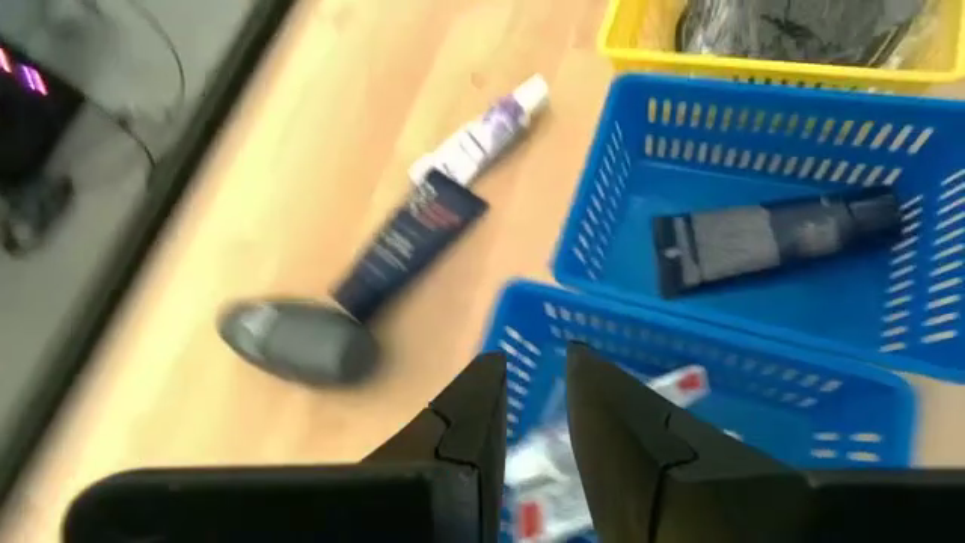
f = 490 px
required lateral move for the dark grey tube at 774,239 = right
